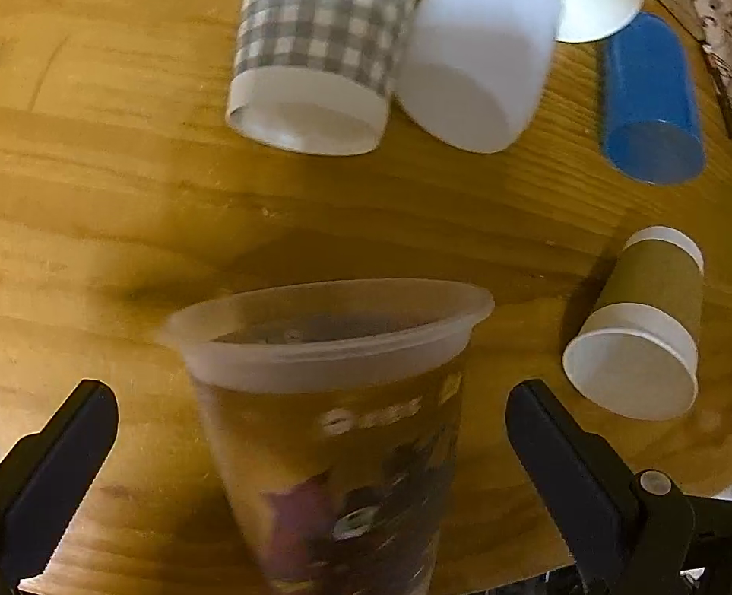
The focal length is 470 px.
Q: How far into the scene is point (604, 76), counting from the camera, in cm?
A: 24.3 cm
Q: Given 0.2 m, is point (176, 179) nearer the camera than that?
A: Yes
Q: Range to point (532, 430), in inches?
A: 4.0 in
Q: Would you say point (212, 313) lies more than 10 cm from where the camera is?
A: Yes
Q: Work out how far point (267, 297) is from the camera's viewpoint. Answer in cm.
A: 16.5 cm
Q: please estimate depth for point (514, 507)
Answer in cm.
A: 21.2 cm
